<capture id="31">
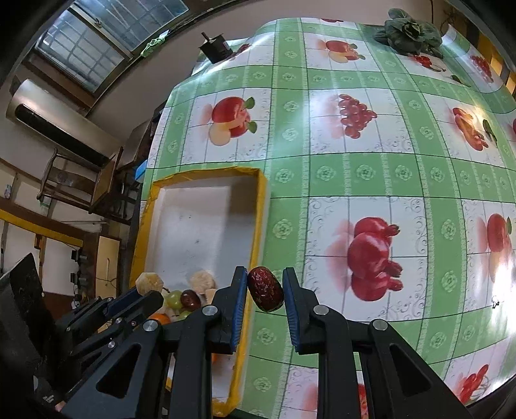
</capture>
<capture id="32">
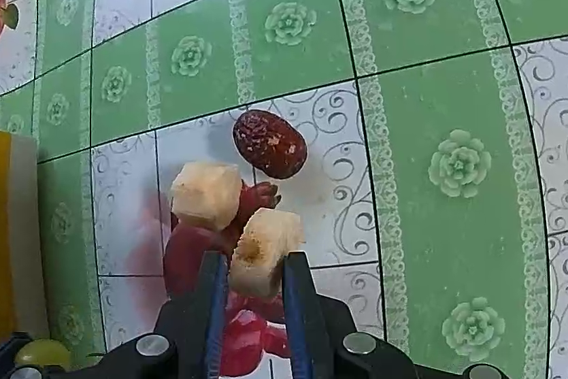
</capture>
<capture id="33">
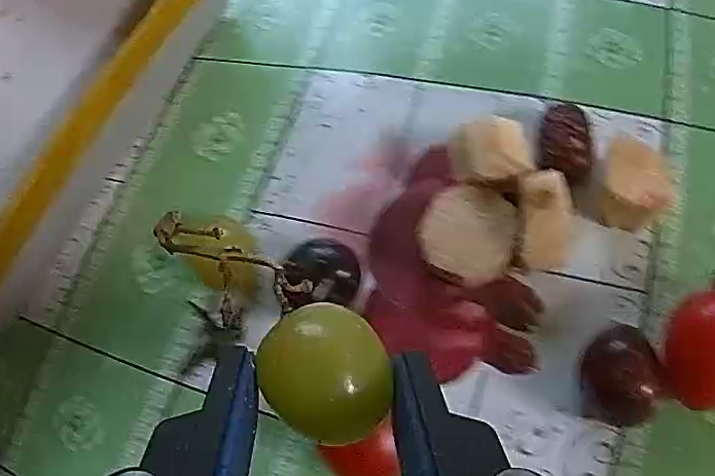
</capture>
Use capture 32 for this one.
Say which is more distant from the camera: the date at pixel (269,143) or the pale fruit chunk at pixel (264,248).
date
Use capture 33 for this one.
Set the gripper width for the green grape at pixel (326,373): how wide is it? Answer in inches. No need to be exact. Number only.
1
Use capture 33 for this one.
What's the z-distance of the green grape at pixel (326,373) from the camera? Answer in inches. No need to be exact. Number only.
4
